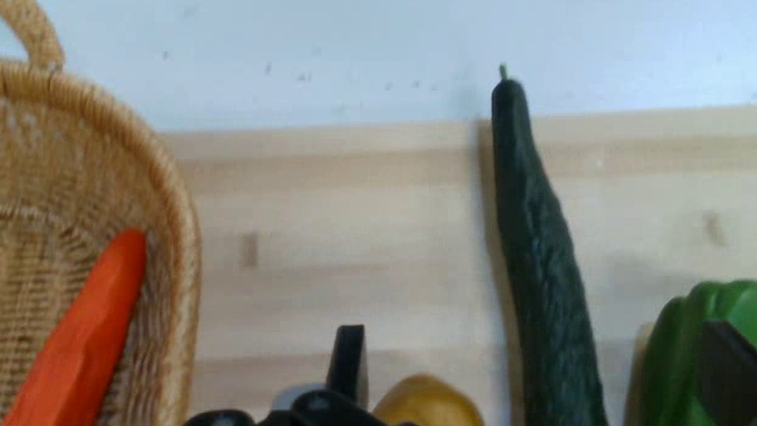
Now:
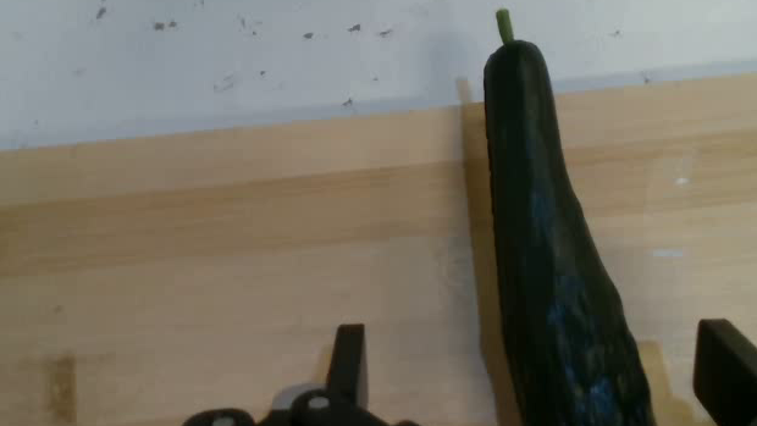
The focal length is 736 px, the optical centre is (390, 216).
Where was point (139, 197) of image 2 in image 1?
[294, 157]
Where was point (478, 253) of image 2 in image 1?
[484, 193]
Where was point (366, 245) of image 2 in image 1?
[421, 187]
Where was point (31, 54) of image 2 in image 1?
[227, 86]
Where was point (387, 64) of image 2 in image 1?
[433, 100]
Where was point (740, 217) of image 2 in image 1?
[632, 183]
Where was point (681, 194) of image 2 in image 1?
[599, 170]
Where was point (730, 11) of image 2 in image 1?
[633, 82]
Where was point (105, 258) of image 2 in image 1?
[274, 186]
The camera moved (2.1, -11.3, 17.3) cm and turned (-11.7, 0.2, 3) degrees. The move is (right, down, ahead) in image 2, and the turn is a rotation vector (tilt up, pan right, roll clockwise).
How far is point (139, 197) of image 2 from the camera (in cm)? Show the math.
Match in image 1: (294, 157)
Lens distortion: small
With the camera's turn undone = (294, 157) rotated by (11.7, -0.2, -3) degrees = (281, 7)
Parallax in y = 7 − 197 = -190 px
Pixels from centre = 7 − 216 = -209 px
Depth = (focal length × move down − pixels from centre × move ahead) / parallax = (736 × (-11.3) − (-209) × 17.3) / (-190) = (-8316.8 − (-3615.7)) / (-190) = -4701.1 / (-190) = 24.7 cm
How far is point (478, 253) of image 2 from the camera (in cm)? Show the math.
Match in image 1: (484, 193)
Lens distortion: small
With the camera's turn undone = (484, 193) rotated by (11.7, -0.2, -3) degrees = (479, 35)
Parallax in y = 35 − 253 = -218 px
Pixels from centre = 35 − 216 = -181 px
Depth = (focal length × move down − pixels from centre × move ahead) / parallax = (736 × (-11.3) − (-181) × 17.3) / (-218) = (-8316.8 − (-3131.3)) / (-218) = -5185.5 / (-218) = 23.8 cm
